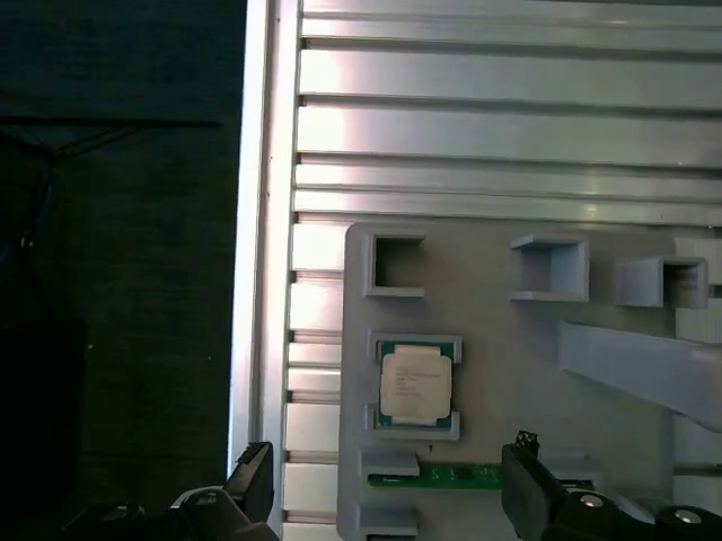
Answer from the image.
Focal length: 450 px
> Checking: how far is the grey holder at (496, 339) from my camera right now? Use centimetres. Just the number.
29.0
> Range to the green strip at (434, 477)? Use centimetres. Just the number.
26.9
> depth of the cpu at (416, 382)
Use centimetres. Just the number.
27.4
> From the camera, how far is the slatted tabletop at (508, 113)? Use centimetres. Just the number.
30.1
